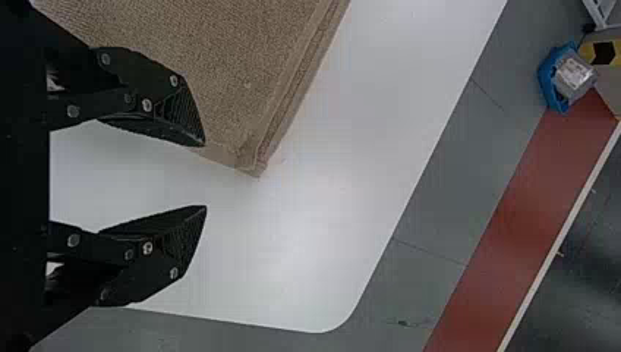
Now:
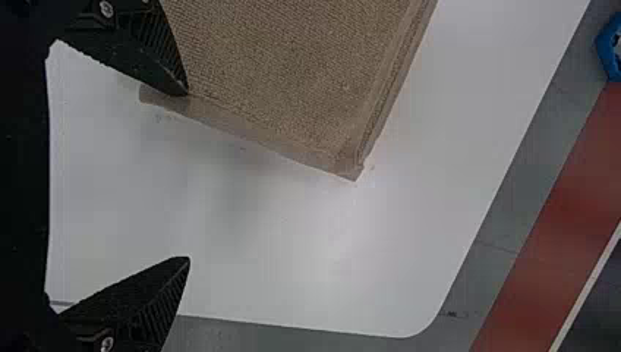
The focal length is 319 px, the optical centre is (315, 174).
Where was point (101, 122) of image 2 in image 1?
out of view
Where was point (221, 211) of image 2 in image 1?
[120, 193]
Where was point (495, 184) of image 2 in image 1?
[410, 185]
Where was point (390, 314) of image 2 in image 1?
[304, 308]
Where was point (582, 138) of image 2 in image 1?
[525, 158]
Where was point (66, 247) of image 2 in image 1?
out of view
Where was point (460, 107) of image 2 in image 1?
[374, 109]
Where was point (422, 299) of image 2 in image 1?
[338, 295]
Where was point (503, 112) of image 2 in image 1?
[416, 117]
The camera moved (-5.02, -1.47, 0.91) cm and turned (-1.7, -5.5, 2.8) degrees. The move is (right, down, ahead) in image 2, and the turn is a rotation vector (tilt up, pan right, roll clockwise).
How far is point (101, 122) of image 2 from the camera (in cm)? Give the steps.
Same point in image 1: out of view, so can't triangulate
Estimated depth ≈ 19.4 cm
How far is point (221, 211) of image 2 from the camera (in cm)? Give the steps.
Same point in image 1: (120, 193)
Lens distortion: small
Without the rotation = (120, 193) rotated by (1.7, 5.5, -2.8) degrees = (161, 191)
Disparity in x = 161 − 221 = -60 px
Pixels from centre = 161 − 315 = -154 px
Depth = (focal length × move right − pixels from centre × move ahead) ÷ disparity = (319 × (-5.02) − (-154) × 0.91) ÷ (-60) = (-1601.38 − (-140.14)) ÷ (-60) = -1461.24 ÷ (-60) = 24.4 cm
